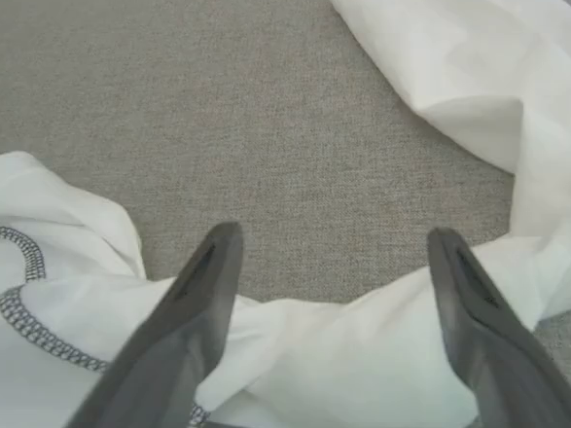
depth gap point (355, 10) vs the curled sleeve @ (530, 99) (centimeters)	6.0
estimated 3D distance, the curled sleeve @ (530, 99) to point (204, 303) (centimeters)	13.7
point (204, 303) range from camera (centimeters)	8.6
